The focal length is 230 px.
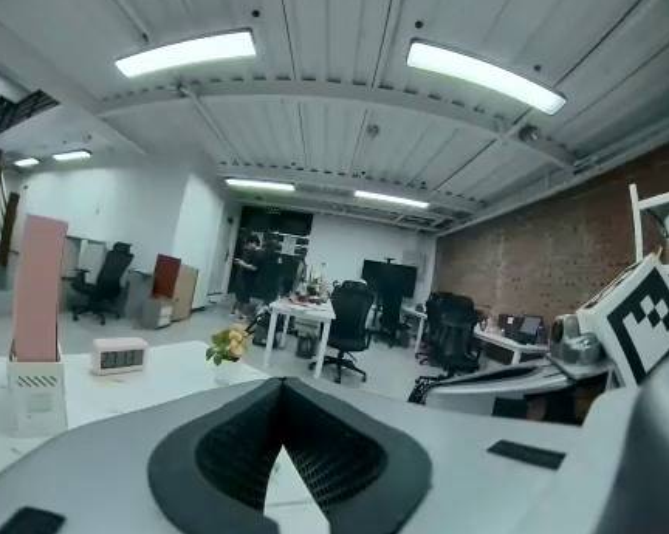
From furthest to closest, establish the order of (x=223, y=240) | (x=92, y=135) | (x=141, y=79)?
(x=223, y=240)
(x=92, y=135)
(x=141, y=79)

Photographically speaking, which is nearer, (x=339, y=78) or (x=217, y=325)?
(x=339, y=78)

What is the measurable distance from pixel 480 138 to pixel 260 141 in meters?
2.820

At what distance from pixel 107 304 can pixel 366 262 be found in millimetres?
4548

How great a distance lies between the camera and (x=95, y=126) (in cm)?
184.8

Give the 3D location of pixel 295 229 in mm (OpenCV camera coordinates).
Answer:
(-789, -763, 4673)

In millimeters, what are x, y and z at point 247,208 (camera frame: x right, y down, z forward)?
(-1841, -1281, 4662)

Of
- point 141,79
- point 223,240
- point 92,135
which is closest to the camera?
point 141,79

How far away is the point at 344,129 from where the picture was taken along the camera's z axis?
2636 mm

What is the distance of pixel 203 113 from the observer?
211.4cm

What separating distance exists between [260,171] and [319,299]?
8.117 feet

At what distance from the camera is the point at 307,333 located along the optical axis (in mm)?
3058

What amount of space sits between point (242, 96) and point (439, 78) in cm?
182.2

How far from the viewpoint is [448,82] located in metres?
1.721

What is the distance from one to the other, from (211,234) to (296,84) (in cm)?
307.5

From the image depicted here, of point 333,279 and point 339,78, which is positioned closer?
point 339,78

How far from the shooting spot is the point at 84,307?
1.858 m

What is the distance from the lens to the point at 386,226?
5.008 metres

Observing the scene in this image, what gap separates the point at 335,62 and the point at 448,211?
3.699m

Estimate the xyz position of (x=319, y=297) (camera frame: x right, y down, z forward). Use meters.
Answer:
(-0.183, 0.400, 3.002)

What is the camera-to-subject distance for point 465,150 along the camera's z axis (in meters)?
2.685

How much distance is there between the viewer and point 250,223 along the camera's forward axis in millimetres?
4640

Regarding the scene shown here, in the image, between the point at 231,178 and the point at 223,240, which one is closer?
the point at 231,178
